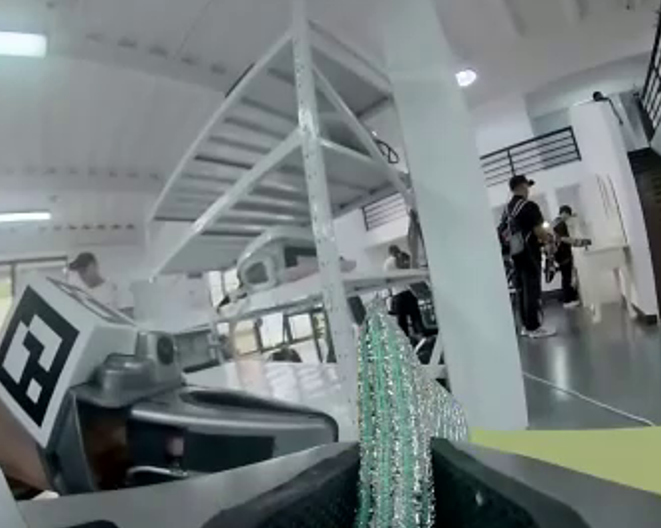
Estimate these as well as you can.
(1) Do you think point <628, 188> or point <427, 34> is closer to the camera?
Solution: Point <427, 34>
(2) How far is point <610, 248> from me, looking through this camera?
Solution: Approx. 215.1 centimetres
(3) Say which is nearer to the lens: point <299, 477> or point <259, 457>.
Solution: Point <299, 477>
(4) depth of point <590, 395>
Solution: Approx. 108.5 centimetres
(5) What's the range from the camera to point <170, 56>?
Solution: Approx. 198.1 centimetres
